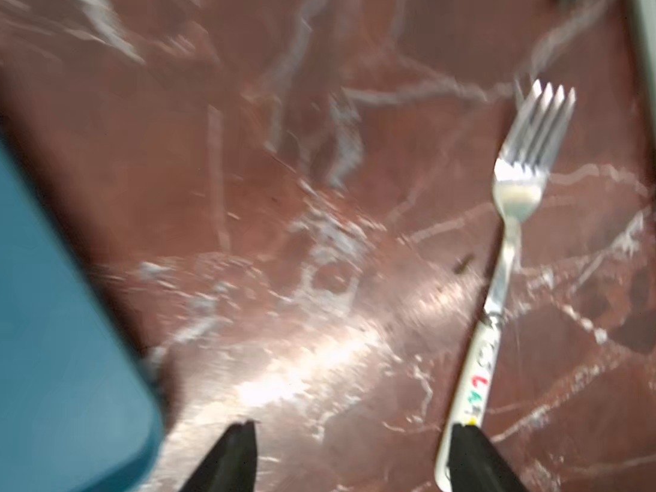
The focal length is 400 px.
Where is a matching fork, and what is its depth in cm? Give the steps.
Position in the image: (532, 144)
Edge pixels: (435, 475), (549, 84)
Span in pixels = √((549 - 435)² + (475 - 84)²) = 407 px
True span ≈ 18.3 cm
Depth = focal length × true span / span in pixels = 400 × 18.3 / 407 = 18.0 cm
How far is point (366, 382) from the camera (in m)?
0.197
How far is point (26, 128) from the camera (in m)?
0.171
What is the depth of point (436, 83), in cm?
17.7
